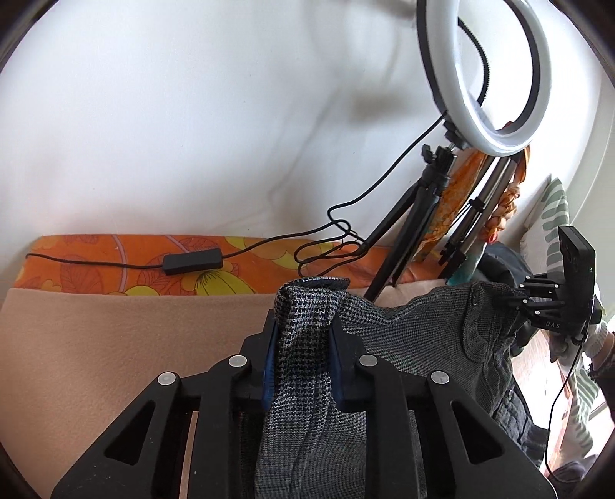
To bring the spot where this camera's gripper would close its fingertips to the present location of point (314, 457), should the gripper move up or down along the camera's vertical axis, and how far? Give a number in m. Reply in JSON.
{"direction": "down", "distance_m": 0.092}

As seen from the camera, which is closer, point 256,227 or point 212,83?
point 212,83

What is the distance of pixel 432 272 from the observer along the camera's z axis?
0.40m

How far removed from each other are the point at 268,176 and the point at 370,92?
157 millimetres

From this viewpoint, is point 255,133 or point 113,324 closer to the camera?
point 113,324

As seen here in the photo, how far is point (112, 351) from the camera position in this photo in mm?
147

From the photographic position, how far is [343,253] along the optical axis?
1.149ft

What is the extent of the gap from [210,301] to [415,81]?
0.35 m

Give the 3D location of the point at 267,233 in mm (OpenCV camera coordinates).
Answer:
(-49, -30, 322)

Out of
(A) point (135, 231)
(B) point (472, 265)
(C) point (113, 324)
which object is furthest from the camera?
(B) point (472, 265)

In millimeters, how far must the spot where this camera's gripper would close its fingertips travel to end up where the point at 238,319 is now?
113

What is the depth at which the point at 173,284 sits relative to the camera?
0.22m

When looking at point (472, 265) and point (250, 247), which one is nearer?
point (250, 247)

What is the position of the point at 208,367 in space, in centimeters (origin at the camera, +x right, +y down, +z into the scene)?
(-8.1, 9.6, 17.5)

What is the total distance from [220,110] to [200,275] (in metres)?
0.18

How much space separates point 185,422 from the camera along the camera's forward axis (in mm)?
57

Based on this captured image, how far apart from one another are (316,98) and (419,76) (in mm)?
140

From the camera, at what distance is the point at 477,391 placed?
17.1cm

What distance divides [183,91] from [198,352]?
0.24 metres

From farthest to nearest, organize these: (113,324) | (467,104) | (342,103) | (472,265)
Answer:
(472,265) > (342,103) > (113,324) > (467,104)

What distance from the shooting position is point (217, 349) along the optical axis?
0.624 feet

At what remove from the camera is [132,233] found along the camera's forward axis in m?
0.25

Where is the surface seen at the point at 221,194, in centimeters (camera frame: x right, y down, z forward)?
(-9.6, -7.1, 26.2)

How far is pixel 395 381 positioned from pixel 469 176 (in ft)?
1.27

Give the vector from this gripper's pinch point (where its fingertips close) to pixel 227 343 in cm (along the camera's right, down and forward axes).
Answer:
(-6.9, 4.6, 6.8)

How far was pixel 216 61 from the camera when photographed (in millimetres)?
154

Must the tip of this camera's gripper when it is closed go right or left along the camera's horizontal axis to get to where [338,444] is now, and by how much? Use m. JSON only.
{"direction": "right", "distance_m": 0.023}
